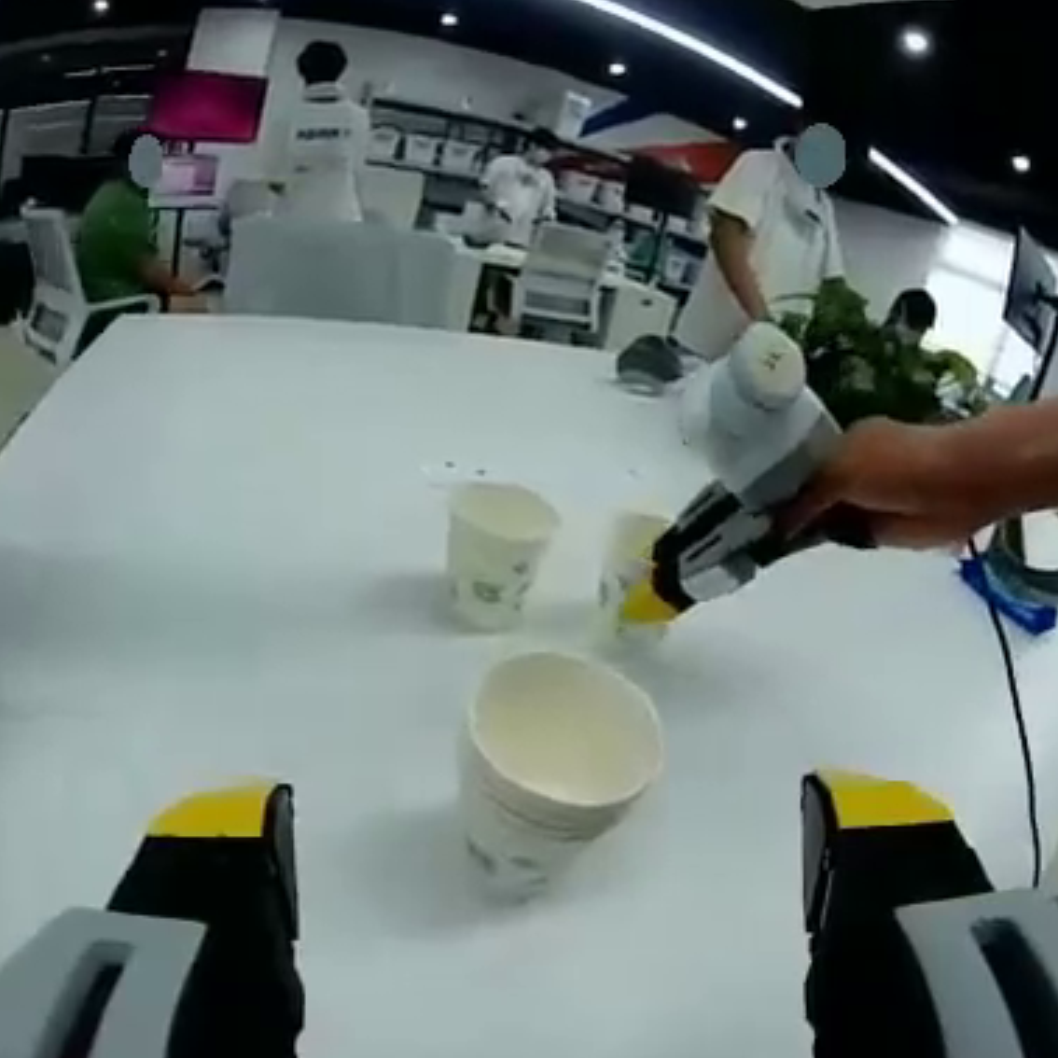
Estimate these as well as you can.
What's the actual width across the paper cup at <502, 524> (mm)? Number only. 62
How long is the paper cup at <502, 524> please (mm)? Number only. 102
